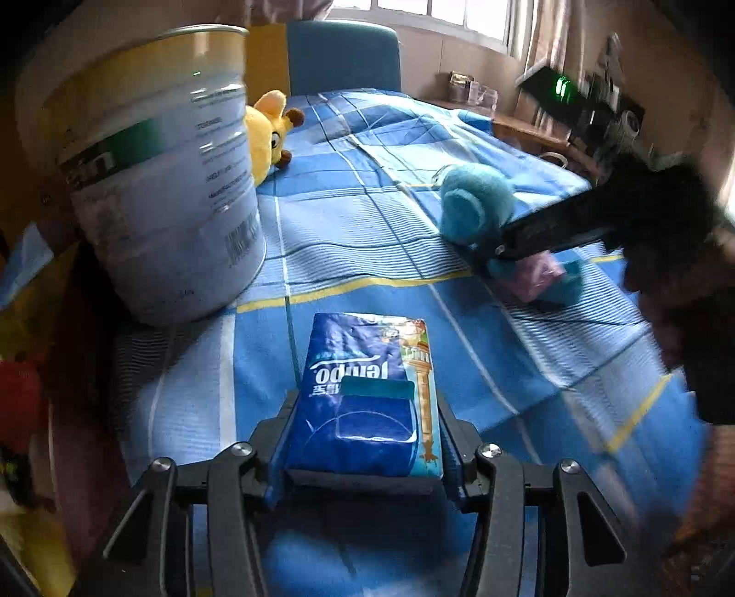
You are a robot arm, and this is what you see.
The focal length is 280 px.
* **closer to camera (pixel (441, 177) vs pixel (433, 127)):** pixel (441, 177)
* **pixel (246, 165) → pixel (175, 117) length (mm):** 63
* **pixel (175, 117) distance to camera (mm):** 77
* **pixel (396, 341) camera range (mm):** 112
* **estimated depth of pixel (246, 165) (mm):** 139
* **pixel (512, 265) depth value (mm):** 175
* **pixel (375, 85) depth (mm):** 673
